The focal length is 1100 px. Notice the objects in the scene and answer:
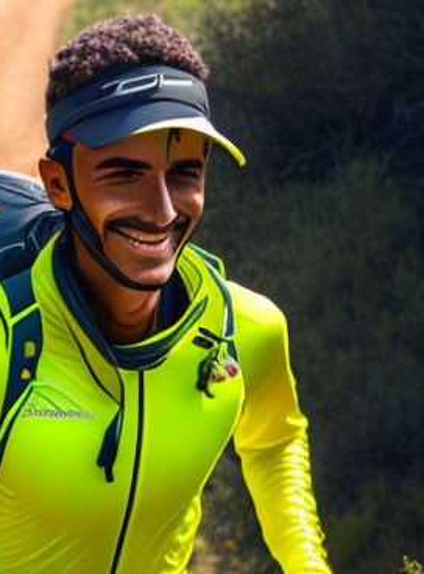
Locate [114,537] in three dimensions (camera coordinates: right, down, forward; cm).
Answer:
(-22, 56, 249)

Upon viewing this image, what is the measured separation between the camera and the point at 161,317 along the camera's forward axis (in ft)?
8.85

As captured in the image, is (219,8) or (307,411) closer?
(307,411)

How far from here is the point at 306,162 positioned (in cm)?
1271

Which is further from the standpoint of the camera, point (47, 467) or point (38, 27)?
point (38, 27)

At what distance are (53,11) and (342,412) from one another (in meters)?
16.3

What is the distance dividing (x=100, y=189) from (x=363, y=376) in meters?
7.95

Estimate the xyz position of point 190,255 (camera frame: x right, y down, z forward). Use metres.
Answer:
(-0.05, -0.08, 2.81)

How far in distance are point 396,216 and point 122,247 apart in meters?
9.14

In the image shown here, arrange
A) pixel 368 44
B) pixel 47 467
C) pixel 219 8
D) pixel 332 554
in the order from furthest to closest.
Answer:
pixel 219 8 → pixel 368 44 → pixel 332 554 → pixel 47 467

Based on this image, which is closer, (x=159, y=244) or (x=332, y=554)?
(x=159, y=244)

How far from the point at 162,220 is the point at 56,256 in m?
0.31

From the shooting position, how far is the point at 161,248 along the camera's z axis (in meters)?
2.45

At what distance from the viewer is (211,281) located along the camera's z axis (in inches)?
108

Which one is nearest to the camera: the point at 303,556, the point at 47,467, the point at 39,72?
the point at 47,467

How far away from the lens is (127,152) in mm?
2387

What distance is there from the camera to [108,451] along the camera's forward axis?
2.40m

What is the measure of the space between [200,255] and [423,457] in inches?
283

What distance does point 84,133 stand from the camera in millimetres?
2366

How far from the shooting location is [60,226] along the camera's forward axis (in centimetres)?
282

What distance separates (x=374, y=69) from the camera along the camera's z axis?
11.8 meters

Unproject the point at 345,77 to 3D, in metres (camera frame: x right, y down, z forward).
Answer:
(1.43, -2.27, 12.02)

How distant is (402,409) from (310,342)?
114cm
